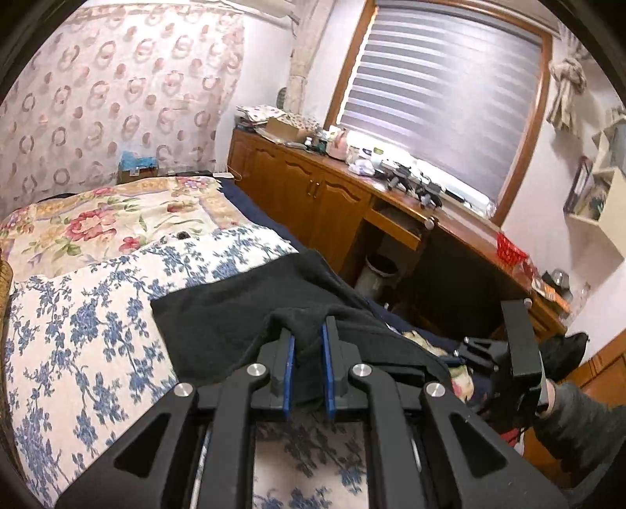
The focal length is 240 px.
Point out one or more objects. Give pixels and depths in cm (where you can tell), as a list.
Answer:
- desk (313, 188): 148.0 cm
- flowered blanket (98, 223)
- bin (375, 269): 155.5 cm

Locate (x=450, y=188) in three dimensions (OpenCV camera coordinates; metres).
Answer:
(0.904, -0.468, 1.333)

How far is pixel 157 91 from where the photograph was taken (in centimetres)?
120.2

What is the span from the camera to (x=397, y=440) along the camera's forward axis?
0.04 m

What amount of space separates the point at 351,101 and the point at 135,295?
1971 millimetres

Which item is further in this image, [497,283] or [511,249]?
[511,249]

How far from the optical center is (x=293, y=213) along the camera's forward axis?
166.0 centimetres

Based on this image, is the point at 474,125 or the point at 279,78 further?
the point at 279,78

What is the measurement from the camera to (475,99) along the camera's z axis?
99.5 cm

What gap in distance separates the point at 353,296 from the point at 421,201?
1.22 meters

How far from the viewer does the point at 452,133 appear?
119.9 cm

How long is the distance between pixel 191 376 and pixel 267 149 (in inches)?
69.91

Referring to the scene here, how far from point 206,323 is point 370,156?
5.105 ft

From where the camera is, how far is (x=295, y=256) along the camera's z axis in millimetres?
357

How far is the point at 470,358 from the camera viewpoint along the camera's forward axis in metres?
0.24

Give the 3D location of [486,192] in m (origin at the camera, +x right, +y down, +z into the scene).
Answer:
(1.095, -0.427, 1.168)

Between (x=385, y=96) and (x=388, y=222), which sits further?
(x=385, y=96)

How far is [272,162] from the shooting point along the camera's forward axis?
5.512 feet
